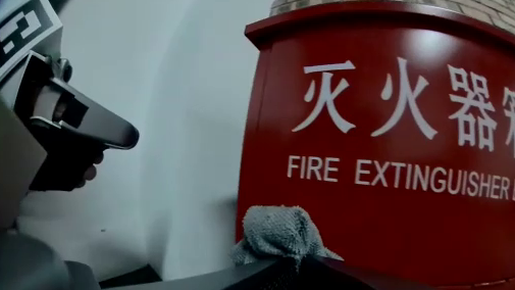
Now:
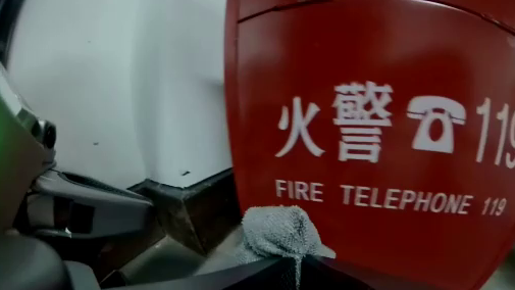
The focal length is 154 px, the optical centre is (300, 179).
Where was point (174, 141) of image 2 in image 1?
[183, 266]
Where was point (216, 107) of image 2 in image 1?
[223, 224]
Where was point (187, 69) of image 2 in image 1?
[198, 197]
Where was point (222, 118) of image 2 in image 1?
[228, 233]
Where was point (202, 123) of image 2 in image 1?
[209, 243]
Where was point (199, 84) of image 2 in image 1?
[209, 208]
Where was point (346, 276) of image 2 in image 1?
on the gripper
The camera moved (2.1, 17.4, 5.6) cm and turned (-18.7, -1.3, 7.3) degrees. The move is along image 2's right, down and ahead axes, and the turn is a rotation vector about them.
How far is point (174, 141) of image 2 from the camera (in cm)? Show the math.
In image 1: (183, 266)
Lens distortion: too large to triangulate
Depth ≈ 22.1 cm
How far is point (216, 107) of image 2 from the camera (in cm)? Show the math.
In image 1: (223, 224)
Lens distortion: too large to triangulate
Depth ≈ 30.0 cm
